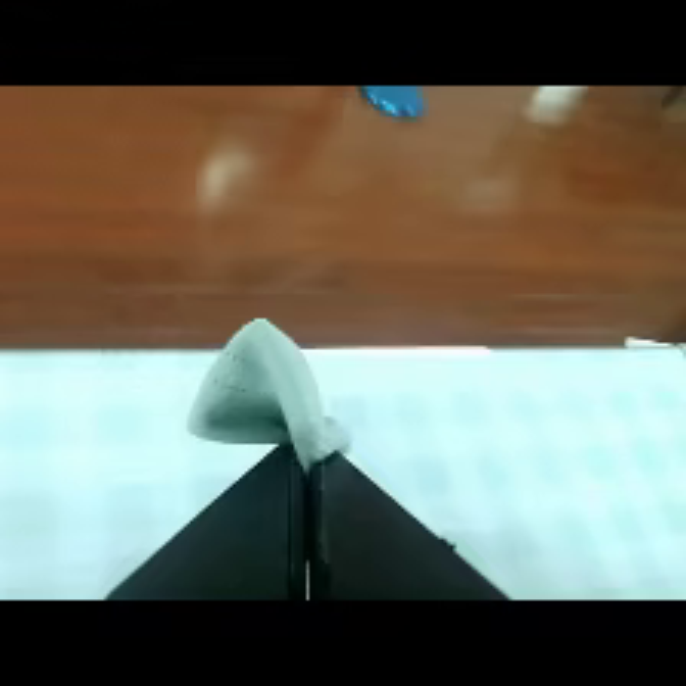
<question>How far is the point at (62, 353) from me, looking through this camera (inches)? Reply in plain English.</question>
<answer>The range from the camera to the point at (62, 353) is 26.2 inches.</answer>
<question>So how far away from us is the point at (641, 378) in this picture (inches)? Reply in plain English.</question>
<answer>From where the picture was taken, the point at (641, 378) is about 37.0 inches away.</answer>
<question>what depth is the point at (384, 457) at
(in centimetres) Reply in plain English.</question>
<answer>The camera sees the point at (384, 457) at a depth of 73.1 centimetres.</answer>
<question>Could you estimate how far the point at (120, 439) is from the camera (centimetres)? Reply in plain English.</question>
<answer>The point at (120, 439) sits 64.3 centimetres from the camera.</answer>
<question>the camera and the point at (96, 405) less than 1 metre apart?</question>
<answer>yes</answer>
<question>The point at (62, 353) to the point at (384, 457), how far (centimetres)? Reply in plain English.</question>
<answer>distance from the point at (62, 353) to the point at (384, 457) is roughly 32.1 centimetres</answer>
